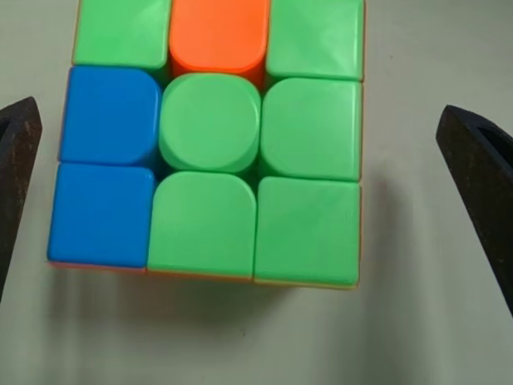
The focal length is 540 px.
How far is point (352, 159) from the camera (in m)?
0.094
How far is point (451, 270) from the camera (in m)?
0.142
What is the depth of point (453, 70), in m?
0.155
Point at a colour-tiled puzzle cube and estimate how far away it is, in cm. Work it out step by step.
Pixel: (213, 137)
Endpoints: (64, 120), (361, 141)
Size in the image = sqrt((361 - 64)**2 + (141 - 120)**2) = 298 px
Real size ~ 5.4 cm
Distance = focal length * real size / size in the image = 540 * 5.4 / 298 = 9.8 cm
